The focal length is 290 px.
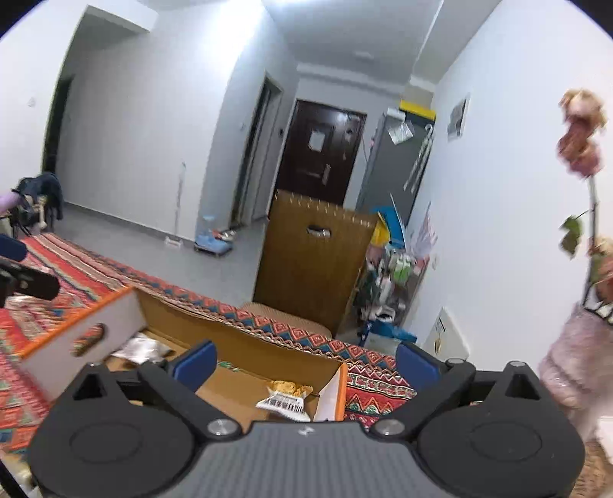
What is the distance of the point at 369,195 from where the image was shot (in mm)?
2736

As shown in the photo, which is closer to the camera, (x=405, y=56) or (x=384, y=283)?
(x=384, y=283)

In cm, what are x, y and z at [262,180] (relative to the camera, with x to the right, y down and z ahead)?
(-67.8, -144.8, 407.3)

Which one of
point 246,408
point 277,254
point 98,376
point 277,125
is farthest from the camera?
point 277,125

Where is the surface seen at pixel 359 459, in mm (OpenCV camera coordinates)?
(10, 35, 46)

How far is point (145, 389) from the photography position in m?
0.073

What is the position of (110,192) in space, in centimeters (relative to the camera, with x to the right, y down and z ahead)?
(-232.8, -99.9, 266.6)

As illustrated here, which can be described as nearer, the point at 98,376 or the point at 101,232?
the point at 98,376

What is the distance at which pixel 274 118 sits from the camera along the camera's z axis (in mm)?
3643

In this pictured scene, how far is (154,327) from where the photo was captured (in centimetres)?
38.6

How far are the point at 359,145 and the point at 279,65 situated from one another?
70.80 inches

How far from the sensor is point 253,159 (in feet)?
11.708

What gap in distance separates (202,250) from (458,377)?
287.9 cm

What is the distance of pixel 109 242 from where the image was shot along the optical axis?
2.293 meters

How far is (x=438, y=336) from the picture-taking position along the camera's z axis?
1227 mm

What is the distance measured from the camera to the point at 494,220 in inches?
39.17

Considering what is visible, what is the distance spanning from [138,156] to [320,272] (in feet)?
8.725

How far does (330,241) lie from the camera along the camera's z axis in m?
1.049

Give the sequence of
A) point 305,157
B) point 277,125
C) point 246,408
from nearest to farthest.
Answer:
point 246,408 < point 277,125 < point 305,157

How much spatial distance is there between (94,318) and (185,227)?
2.605 m

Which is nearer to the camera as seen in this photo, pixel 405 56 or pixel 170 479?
pixel 170 479

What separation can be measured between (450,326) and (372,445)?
4.129 feet

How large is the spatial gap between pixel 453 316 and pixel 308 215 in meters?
0.784
